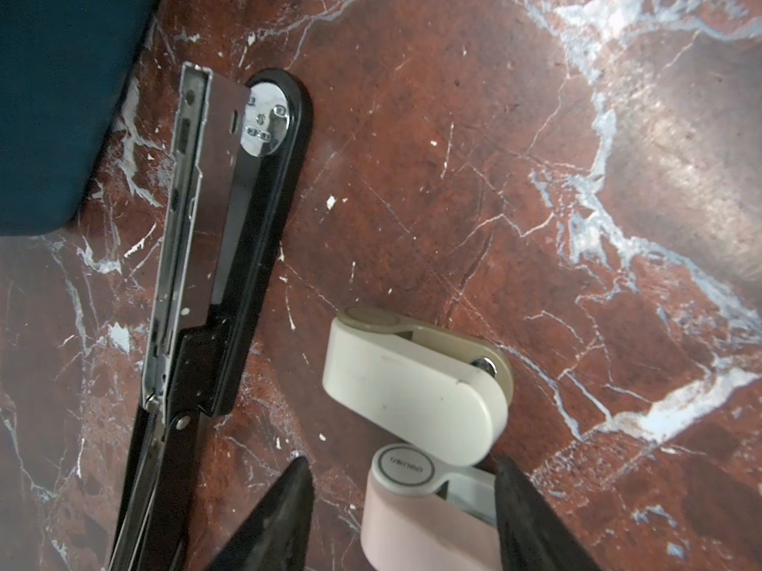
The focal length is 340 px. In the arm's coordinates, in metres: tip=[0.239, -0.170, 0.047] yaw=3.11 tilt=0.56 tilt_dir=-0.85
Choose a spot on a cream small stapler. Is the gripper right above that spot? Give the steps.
Cream small stapler: at (423, 379)
Spot straight below the gripper: (442, 411)
Offset right in the picture ~ 0.004 m
Offset up in the picture ~ 0.025 m
Picture right, in the arm's axes = (cos(yaw), sin(yaw)) = (cos(3.11), sin(3.11)) = (-1.000, 0.032)
Picture up, in the arm's axes = (-sin(yaw), cos(yaw)) = (-0.032, -1.000)
Move = offset right * picture right + offset up * picture up = 0.004 * (-1.000, 0.032) + 0.025 * (-0.032, -1.000) = (-0.005, -0.025) m
Goal = tip + move = (0.239, -0.170) + (-0.005, -0.025) = (0.234, -0.195) m
Length of the move = sqrt((-0.005)**2 + (-0.025)**2) = 0.025 m
Lined up (within 0.02 m)? 0.025 >= 0.02, so no
